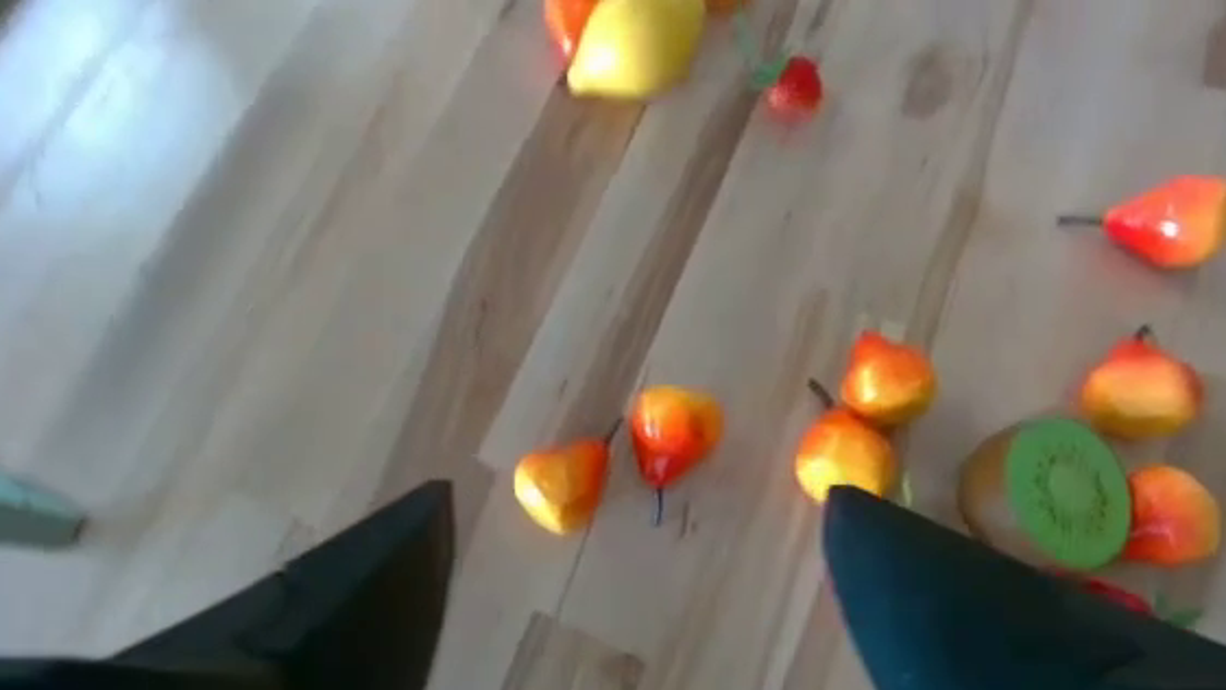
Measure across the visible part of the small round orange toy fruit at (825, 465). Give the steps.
True span: about 3.0 cm
Edges: (805, 492), (861, 420)
Span in pixels = sqrt((861 - 805)^2 + (492 - 420)^2) = 91 px
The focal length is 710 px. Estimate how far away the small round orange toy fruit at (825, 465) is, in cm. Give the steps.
Depth = focal length * true span / span in pixels = 710 * 3.0 / 91 = 23.4 cm
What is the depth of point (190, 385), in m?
0.290
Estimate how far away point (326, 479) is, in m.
0.272
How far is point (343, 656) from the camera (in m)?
0.067
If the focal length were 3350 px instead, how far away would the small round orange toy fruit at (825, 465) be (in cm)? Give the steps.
Depth = focal length * true span / span in pixels = 3350 * 3.0 / 91 = 110.4 cm
